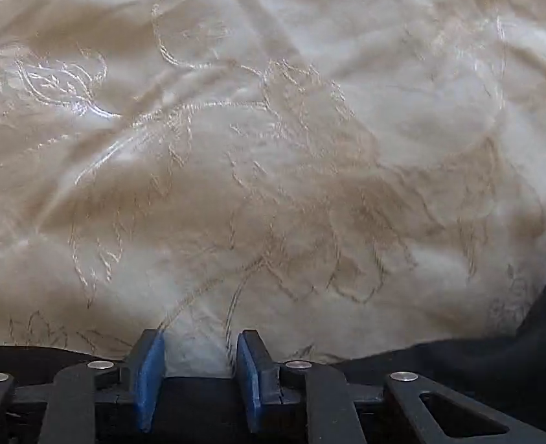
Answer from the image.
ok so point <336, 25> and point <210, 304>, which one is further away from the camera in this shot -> Point <336, 25>
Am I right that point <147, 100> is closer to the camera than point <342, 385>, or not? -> No
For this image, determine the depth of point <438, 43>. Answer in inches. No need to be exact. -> 6 in
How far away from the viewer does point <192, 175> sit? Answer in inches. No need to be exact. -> 6 in
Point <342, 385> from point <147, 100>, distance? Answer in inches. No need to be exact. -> 4 in
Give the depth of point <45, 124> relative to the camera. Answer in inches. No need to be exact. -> 6 in
